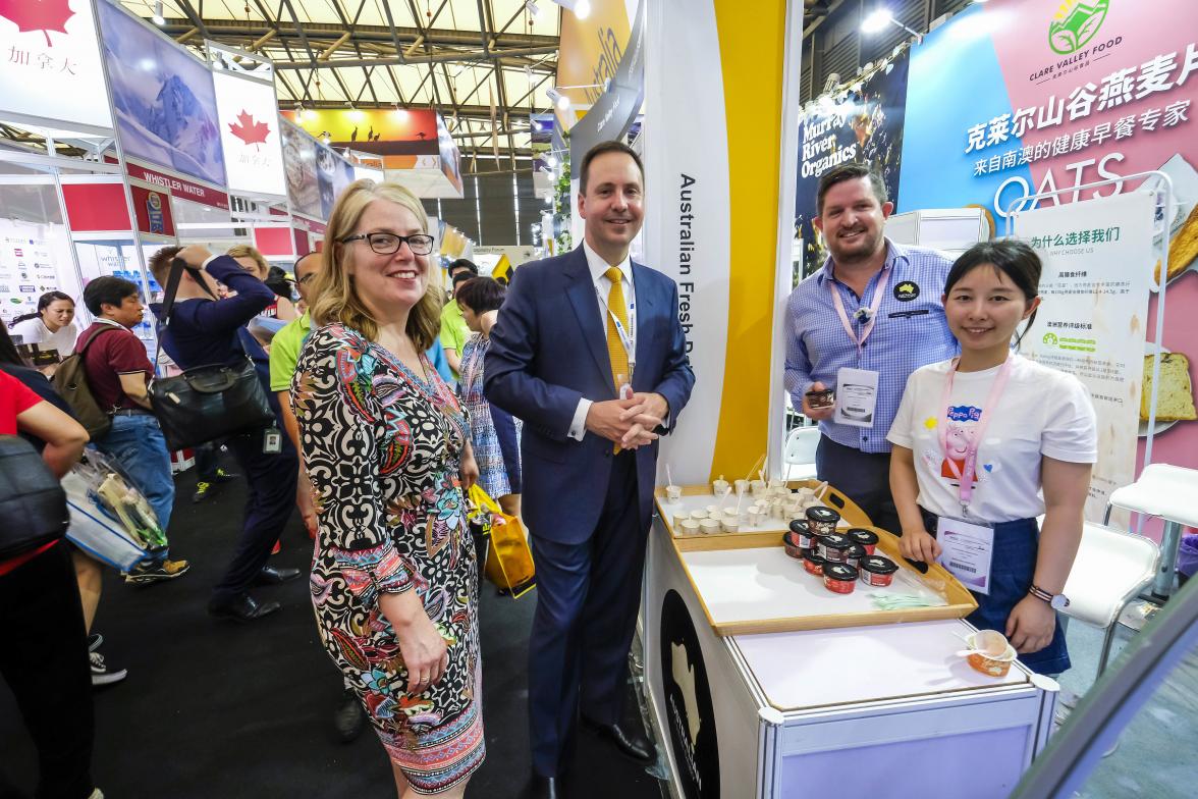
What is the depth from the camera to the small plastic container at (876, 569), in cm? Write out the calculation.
Edge pixels: (859, 569), (897, 569)
Real size across the view ~ 8.7 cm
Size in pixels = 897 - 859 = 38 px
Focal length ~ 560 px
Distance from the camera = focal length * real size / size in pixels = 560 * 8.7 / 38 = 128.2 cm
